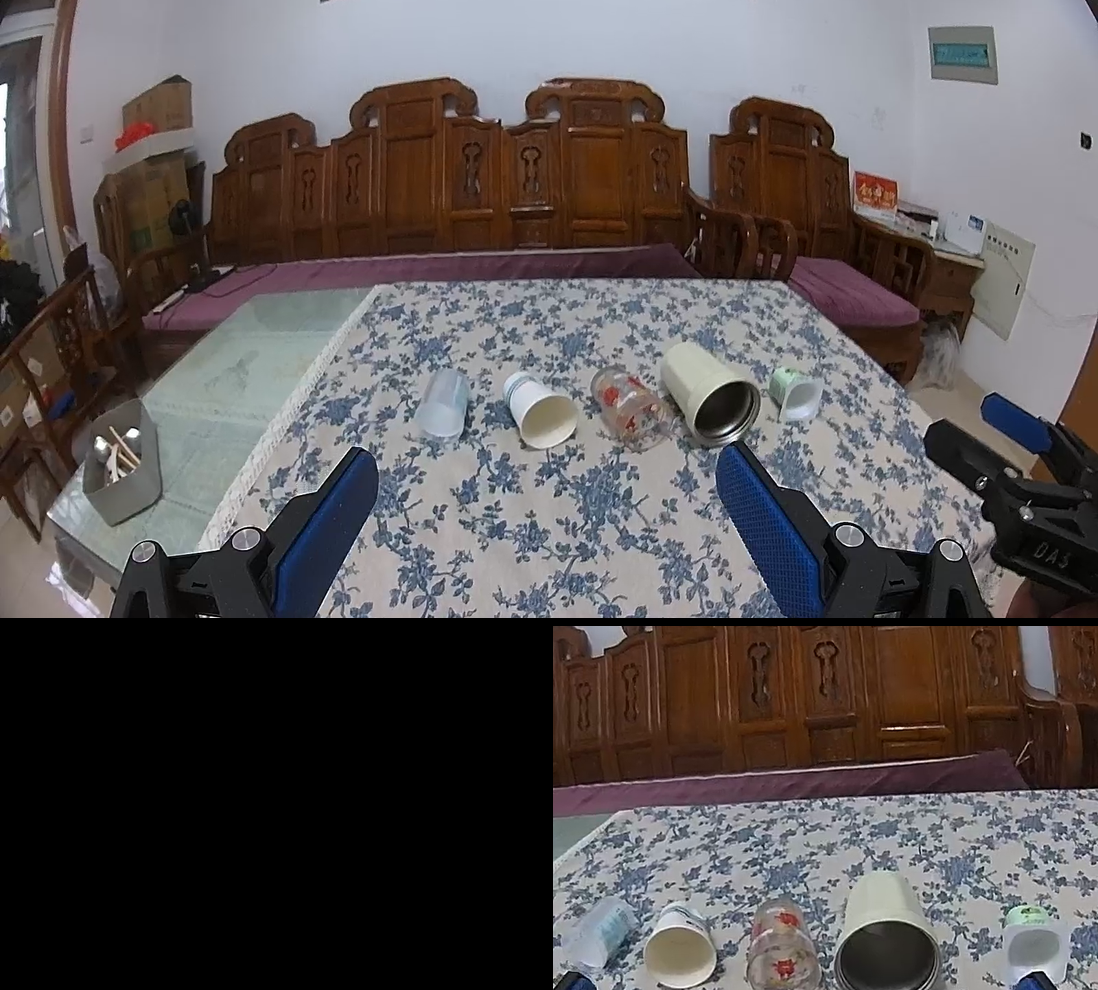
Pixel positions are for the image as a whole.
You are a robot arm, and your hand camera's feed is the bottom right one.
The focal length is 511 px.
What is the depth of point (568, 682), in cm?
176.3
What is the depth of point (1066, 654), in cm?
134.2
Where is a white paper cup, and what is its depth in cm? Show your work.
Pixel: (680, 946)
Edges: (649, 932), (715, 969)
Span in the image = √((715 − 649)² + (969 − 932)²) = 76 px
True span ≈ 7.5 cm
Depth = focal length × true span / span in the image = 511 × 7.5 / 76 = 50.4 cm
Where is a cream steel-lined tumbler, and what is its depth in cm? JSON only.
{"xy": [888, 942], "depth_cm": 44.5}
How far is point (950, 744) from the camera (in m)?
1.471
